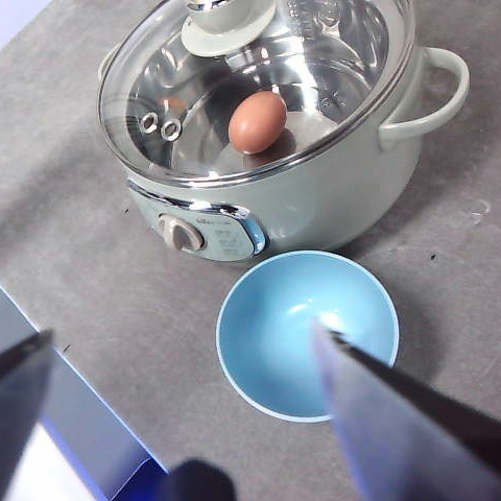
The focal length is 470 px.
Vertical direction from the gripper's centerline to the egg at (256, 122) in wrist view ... up
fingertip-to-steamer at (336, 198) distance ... 22.1 centimeters
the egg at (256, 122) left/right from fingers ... right by 5.7 centimeters
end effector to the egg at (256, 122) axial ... 28.3 centimeters
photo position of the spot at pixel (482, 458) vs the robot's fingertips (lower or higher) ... lower
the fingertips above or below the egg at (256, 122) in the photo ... below
